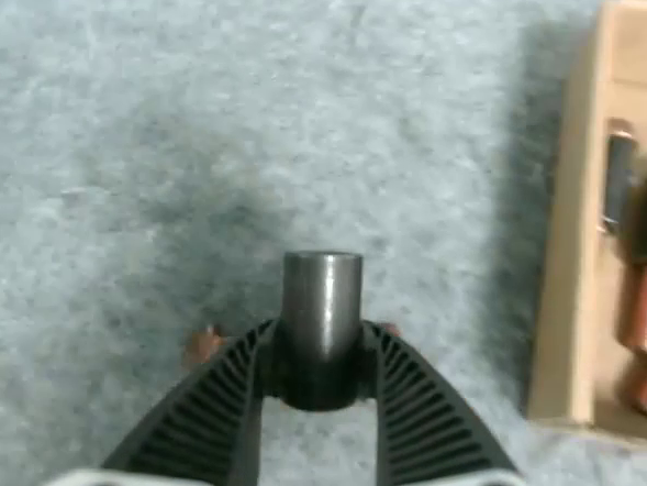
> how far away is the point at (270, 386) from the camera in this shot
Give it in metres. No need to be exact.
0.12 metres
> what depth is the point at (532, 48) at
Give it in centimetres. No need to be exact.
22 centimetres
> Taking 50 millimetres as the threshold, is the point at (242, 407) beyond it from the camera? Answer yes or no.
yes
